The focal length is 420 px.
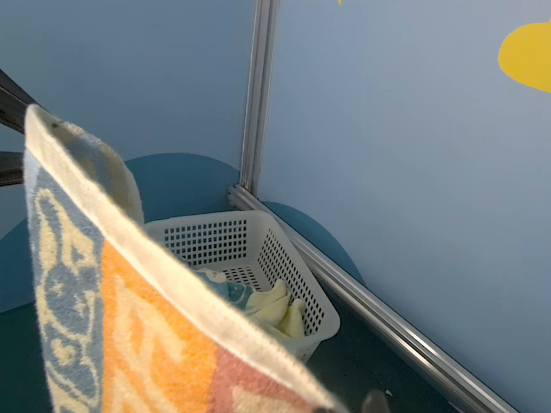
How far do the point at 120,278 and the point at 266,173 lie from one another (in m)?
0.840

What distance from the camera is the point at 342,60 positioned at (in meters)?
0.723

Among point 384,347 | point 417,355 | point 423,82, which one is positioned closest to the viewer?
point 423,82

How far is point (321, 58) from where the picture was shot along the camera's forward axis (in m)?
0.763

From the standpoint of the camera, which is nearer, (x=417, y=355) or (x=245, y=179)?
(x=417, y=355)

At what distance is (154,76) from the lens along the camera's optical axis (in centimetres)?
77.5

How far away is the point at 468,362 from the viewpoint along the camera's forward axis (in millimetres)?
650

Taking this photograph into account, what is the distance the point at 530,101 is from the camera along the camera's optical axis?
1.611 ft

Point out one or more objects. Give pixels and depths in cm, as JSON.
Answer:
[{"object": "pale yellow towel", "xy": [274, 306], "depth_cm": 74.8}, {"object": "striped towel", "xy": [164, 394], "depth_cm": 12.2}, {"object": "white basket", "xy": [242, 238], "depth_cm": 86.3}]

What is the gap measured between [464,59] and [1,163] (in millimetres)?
537

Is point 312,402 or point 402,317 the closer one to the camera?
point 312,402

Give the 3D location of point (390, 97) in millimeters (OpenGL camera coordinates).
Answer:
(190, 167, -659)

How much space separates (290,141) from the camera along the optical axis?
877 mm

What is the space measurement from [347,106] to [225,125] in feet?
0.945

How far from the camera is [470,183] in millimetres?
581

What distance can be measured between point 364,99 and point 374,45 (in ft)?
0.277

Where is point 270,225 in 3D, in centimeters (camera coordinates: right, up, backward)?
(-0.4, -3.4, -87.0)

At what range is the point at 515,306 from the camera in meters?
0.569
